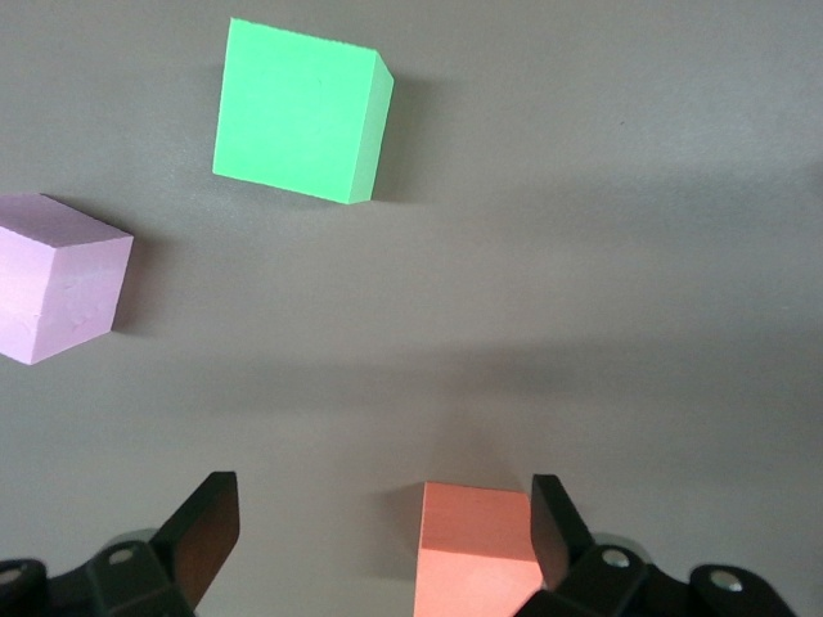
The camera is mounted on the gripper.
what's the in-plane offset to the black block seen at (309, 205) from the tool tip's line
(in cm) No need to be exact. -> Not in frame
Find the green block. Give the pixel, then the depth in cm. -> (300, 109), 20 cm
